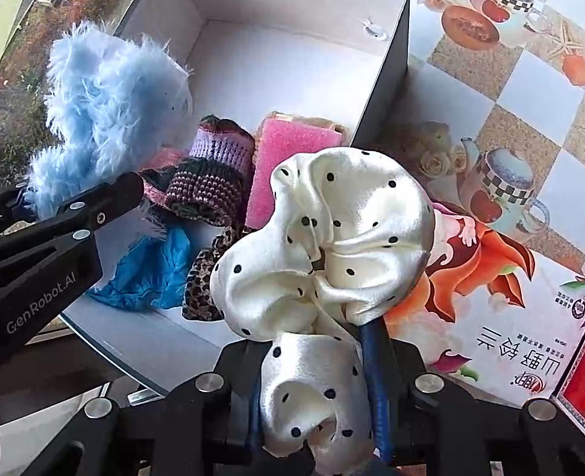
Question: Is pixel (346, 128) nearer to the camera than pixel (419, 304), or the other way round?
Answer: pixel (419, 304)

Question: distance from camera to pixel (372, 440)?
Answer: 86 millimetres

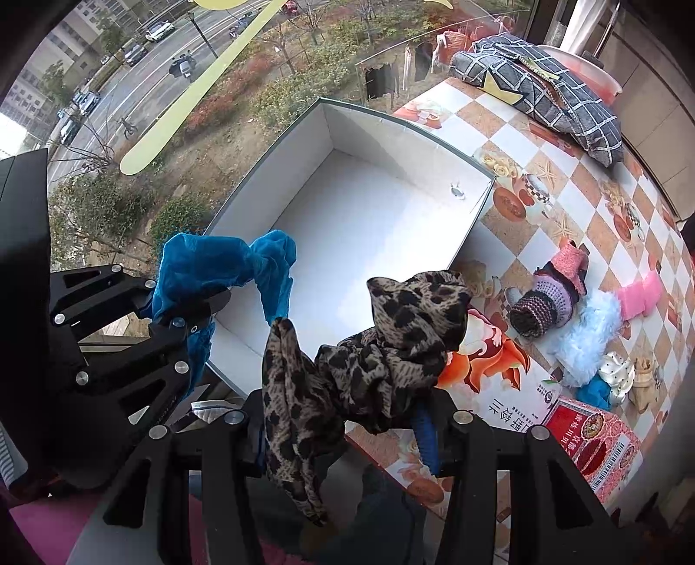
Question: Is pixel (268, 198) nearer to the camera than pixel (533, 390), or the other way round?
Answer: pixel (533, 390)

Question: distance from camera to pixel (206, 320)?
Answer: 140 millimetres

